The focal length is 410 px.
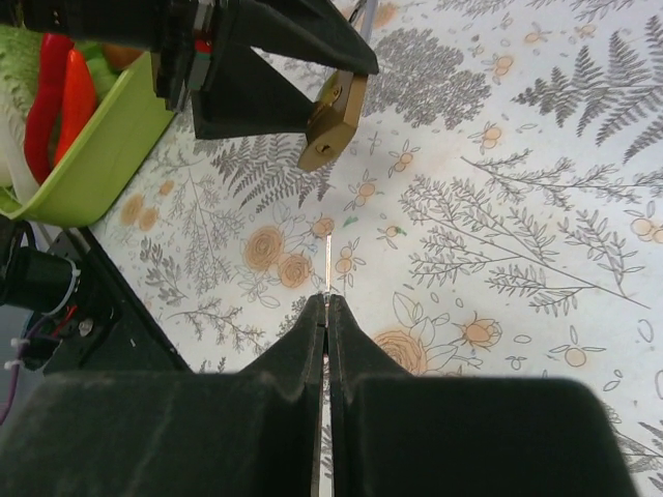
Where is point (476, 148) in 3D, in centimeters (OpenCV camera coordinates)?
(9.7, -7.1, 27.4)

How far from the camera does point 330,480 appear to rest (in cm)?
7.2

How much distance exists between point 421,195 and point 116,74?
35.3 centimetres

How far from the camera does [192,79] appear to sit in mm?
192

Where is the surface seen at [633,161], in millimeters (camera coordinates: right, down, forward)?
(167, -51, 223)

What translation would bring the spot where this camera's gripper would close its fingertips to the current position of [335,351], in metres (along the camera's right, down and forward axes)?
(0.002, 0.003, -0.056)

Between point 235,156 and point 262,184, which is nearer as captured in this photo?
point 262,184

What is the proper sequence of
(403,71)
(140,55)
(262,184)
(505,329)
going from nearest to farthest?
(505,329) → (403,71) → (262,184) → (140,55)

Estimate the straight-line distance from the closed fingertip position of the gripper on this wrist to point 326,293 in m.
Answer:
0.13

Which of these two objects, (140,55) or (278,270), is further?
(140,55)

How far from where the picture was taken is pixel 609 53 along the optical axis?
25.2cm

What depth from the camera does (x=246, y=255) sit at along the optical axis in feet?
1.13

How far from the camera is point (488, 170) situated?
26.4 cm

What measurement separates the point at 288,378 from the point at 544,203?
216 millimetres

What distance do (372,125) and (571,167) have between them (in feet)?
0.49

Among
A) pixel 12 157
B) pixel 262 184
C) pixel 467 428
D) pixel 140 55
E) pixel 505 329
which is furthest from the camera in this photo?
pixel 12 157

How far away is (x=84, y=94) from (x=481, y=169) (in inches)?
14.83

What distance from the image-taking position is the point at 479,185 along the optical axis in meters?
0.26

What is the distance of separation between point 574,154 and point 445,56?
13.4 centimetres

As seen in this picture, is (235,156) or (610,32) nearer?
(610,32)

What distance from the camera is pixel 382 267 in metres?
0.28

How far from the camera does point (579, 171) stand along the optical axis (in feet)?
0.77

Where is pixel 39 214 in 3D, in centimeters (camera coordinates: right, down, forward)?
(-30.9, -4.1, 42.6)

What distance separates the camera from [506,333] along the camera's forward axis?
0.733 ft

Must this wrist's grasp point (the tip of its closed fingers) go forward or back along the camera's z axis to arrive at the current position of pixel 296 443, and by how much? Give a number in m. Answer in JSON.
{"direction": "back", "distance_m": 0.098}

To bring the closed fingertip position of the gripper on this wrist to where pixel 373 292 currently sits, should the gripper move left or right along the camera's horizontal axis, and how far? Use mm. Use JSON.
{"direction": "right", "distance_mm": 29}

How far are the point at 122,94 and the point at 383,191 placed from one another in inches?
11.89
